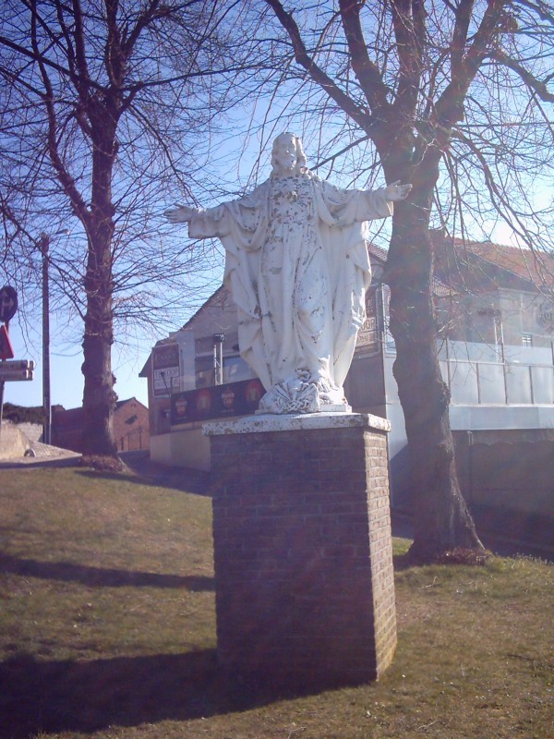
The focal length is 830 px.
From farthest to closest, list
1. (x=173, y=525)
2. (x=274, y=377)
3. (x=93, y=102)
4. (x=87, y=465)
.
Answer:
(x=87, y=465) > (x=173, y=525) > (x=93, y=102) > (x=274, y=377)

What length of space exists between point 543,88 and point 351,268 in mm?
4766

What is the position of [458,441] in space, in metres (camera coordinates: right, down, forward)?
(4.16, 1.64, 19.12)

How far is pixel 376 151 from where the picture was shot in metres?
9.78

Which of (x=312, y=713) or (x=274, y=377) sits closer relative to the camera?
(x=312, y=713)

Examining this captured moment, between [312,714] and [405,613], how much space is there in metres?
2.72

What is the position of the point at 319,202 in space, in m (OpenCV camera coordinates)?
(0.32, -1.26, 6.28)

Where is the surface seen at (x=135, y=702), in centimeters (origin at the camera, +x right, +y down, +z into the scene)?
(-92, 216, 540)

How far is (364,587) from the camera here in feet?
18.3

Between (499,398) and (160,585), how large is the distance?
14.8 m

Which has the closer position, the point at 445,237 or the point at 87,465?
the point at 445,237

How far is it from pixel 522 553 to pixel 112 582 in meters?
7.59

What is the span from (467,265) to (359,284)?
14.6ft

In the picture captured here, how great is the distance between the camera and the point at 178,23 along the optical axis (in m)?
9.32

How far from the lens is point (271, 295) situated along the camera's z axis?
623cm

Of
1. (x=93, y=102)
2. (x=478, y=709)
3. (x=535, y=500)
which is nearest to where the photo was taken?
(x=478, y=709)

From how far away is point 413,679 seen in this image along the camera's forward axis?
18.0ft

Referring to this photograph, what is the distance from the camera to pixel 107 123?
9.85 m

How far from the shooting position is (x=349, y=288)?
6.24 metres

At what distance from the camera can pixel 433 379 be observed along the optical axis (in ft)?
33.8

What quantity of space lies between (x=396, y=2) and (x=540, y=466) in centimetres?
1172

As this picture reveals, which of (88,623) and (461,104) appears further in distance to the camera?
(461,104)

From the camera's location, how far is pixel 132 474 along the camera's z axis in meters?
14.3
